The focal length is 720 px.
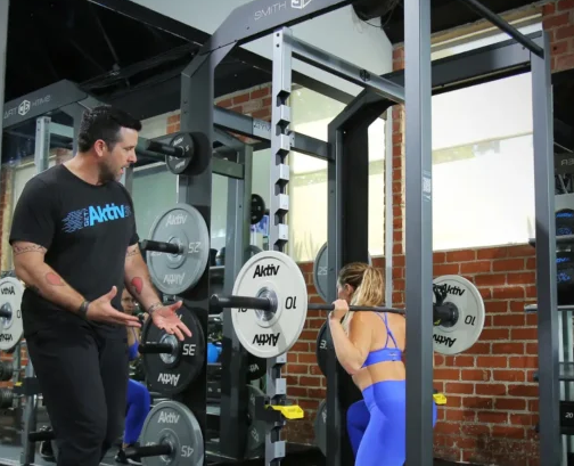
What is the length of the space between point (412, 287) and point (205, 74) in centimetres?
171

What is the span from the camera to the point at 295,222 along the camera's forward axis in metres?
5.61

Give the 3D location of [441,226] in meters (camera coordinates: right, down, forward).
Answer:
(1.07, -0.05, 4.94)

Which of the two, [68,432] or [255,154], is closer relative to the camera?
[68,432]

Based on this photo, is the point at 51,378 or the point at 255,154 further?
the point at 255,154

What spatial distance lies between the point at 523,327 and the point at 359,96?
176 centimetres

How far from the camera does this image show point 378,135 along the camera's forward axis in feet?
17.7

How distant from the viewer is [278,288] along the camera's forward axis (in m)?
2.85

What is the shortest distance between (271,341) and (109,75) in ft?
6.64

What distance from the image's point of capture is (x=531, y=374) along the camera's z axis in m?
4.37

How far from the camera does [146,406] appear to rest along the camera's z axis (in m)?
4.10

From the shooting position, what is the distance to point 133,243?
2.85 metres

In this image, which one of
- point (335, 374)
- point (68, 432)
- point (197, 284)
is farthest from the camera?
point (335, 374)

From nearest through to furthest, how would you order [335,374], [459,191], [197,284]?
[197,284]
[335,374]
[459,191]

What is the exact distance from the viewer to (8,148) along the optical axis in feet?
11.2

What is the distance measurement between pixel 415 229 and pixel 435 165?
262cm

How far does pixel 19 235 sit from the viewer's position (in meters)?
2.39

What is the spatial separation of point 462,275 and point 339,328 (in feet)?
6.30

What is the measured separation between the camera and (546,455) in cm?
325

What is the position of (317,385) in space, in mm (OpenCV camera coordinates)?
(223, 1129, 5282)

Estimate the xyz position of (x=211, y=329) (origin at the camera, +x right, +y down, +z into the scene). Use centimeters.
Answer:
(-53, 68, 505)

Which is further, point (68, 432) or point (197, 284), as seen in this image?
point (197, 284)

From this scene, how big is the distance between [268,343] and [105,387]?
0.65m
